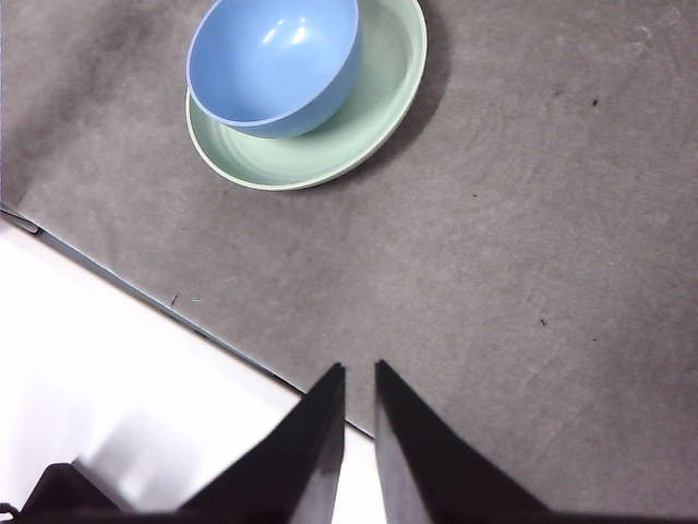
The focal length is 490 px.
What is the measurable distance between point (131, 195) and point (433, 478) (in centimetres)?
41.7

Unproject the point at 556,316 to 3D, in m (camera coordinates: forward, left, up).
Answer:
(0.289, -0.117, -0.033)

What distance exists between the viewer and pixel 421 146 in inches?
13.72

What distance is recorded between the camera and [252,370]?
13.40 inches

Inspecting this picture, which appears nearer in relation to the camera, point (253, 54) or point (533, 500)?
point (533, 500)

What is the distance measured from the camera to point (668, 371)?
264mm

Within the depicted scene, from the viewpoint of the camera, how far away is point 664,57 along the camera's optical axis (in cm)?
31.4

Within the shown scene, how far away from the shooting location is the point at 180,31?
1.532ft

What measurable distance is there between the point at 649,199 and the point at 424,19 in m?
0.21

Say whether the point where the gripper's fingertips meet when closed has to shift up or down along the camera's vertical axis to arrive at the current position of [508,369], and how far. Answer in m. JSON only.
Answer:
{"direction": "down", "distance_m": 0.034}

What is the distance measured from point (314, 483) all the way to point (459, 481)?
0.080ft

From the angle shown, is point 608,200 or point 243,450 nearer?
point 608,200

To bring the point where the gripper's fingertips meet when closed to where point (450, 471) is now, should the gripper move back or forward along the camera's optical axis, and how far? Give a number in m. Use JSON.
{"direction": "back", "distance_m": 0.048}

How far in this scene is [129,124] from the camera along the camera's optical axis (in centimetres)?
45.1

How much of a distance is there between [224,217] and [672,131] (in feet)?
1.02

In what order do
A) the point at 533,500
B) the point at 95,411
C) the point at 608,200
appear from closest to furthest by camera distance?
the point at 533,500
the point at 608,200
the point at 95,411

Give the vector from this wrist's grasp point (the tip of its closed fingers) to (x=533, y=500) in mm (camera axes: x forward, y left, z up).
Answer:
(-54, -24, -4)

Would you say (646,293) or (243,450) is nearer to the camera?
(646,293)

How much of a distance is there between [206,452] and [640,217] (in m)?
0.31

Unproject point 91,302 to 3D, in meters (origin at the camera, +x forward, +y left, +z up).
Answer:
(0.403, 0.218, -0.035)

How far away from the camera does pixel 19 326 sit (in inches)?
16.55

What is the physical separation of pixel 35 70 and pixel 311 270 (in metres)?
0.41

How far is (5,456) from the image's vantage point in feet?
1.26

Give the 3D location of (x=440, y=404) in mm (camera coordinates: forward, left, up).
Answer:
(295, -49, -86)

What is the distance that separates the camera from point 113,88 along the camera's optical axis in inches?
18.58

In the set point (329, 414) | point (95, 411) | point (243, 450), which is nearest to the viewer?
point (329, 414)

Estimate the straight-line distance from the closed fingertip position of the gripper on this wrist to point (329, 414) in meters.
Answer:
0.03
